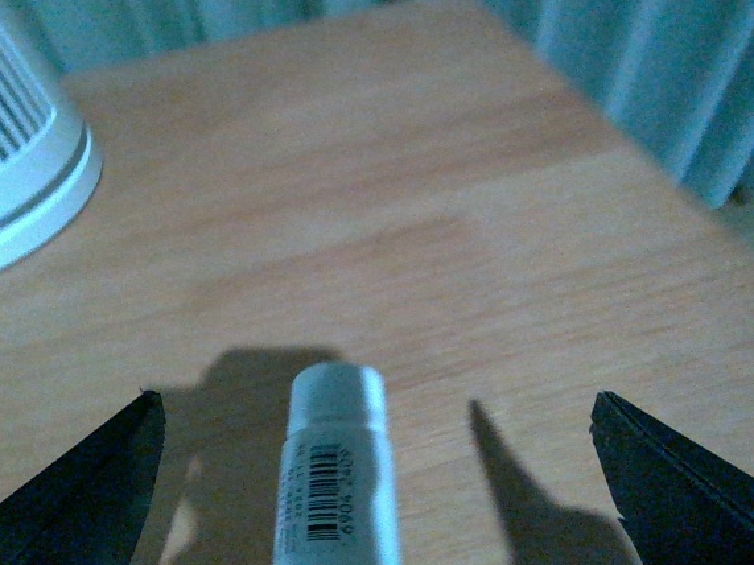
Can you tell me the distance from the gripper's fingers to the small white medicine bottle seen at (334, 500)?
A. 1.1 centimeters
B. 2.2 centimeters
B
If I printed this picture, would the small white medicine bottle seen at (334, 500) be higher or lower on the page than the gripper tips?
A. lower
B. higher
A
